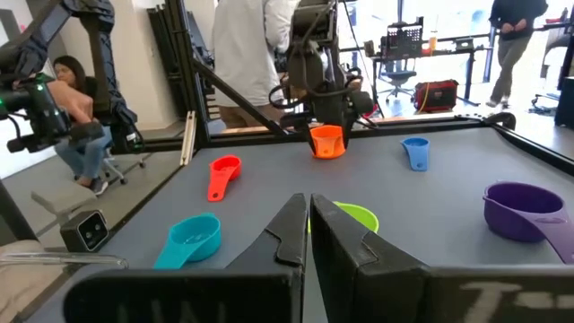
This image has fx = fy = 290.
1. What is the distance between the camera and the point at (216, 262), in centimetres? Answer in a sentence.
The point at (216, 262) is at a depth of 37.2 cm.
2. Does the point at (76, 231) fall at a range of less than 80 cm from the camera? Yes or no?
yes
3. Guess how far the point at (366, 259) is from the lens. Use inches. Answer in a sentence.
The point at (366, 259) sits 2.4 in from the camera.
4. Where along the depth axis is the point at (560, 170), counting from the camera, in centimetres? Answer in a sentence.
The camera sees the point at (560, 170) at a depth of 54.6 cm.
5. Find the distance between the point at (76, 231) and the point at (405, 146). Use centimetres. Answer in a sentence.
Measured in 3D, the distance from the point at (76, 231) to the point at (405, 146) is 59.6 cm.
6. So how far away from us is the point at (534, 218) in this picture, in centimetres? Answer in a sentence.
The camera is separated from the point at (534, 218) by 32.3 cm.
